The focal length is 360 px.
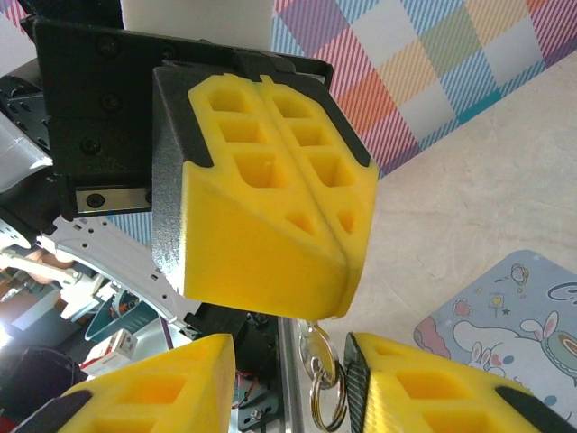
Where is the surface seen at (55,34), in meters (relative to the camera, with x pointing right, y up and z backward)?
(-0.058, 0.046, -0.089)

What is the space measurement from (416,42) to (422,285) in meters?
0.432

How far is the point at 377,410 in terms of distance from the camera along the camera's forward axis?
0.209 feet

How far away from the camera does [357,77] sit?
63.9 cm

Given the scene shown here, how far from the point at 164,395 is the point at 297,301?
34 millimetres

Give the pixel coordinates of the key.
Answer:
[315,346]

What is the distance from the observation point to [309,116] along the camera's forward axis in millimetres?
98

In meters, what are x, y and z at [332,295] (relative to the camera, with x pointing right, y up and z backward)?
(0.009, -0.015, -0.069)

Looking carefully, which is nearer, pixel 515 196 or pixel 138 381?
pixel 138 381

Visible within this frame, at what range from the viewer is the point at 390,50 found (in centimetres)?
62.0

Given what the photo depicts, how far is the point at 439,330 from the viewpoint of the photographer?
0.306 meters

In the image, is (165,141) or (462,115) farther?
(462,115)

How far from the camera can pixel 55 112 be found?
0.323 feet

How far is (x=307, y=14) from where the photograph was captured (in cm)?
58.3

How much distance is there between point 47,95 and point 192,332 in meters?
0.391

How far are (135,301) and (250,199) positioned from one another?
1.022m

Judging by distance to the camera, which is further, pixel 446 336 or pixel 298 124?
pixel 446 336

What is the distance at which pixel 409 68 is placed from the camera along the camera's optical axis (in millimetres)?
638
